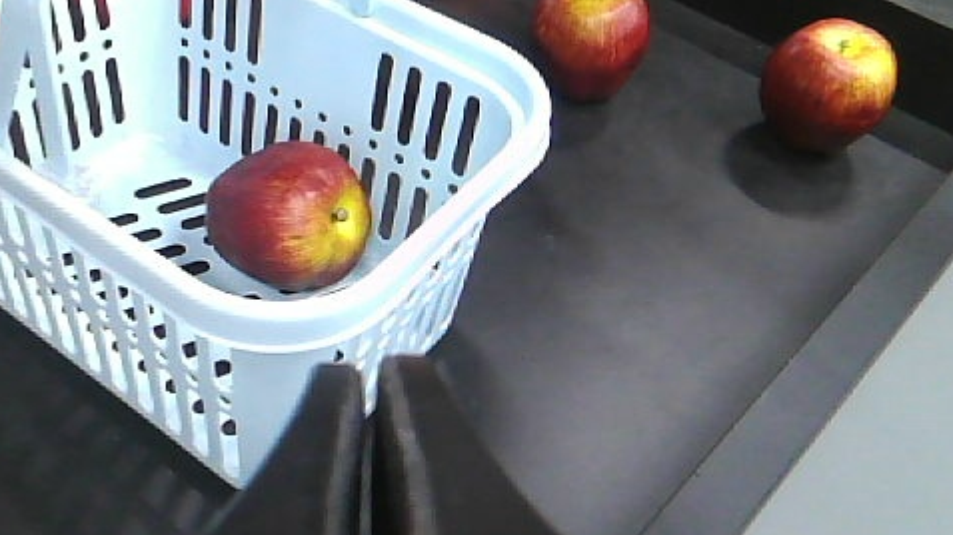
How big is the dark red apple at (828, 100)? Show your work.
Actual size ≈ 8.2 cm
Opposite edges: (828, 18), (828, 152)
Size in the image = 152 - 18 = 134 px
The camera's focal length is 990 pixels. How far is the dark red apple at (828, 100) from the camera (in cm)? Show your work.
Distance from the camera = focal length · actual size / size in the image = 990 · 8.2 / 134 = 60.6 cm
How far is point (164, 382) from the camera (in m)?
0.42
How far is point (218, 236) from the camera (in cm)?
50.3
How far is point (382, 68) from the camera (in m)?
0.49
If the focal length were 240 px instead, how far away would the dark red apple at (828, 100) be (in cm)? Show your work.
Distance from the camera = focal length · actual size / size in the image = 240 · 8.2 / 134 = 14.7 cm
